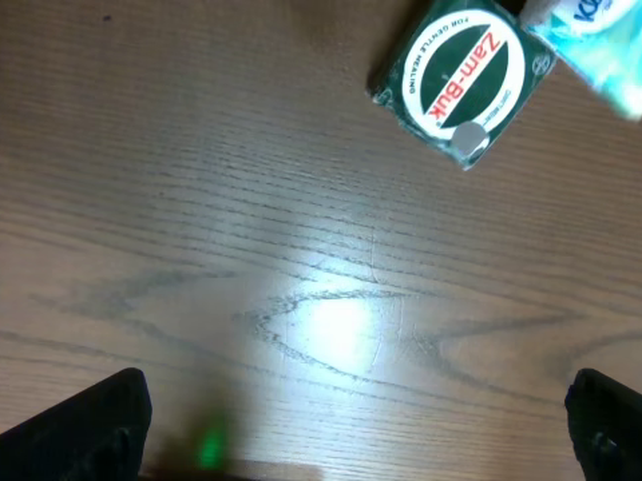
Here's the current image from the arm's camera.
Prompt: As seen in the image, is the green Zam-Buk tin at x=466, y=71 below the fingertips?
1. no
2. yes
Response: 1

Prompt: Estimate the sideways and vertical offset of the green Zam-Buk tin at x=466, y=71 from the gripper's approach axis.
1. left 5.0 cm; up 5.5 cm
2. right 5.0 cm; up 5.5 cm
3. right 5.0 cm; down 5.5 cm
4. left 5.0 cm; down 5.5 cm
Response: 2

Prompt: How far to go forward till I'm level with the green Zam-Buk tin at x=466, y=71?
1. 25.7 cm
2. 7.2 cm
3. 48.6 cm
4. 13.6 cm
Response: 4

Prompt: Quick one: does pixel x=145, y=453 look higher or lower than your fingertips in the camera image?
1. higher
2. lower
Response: 2

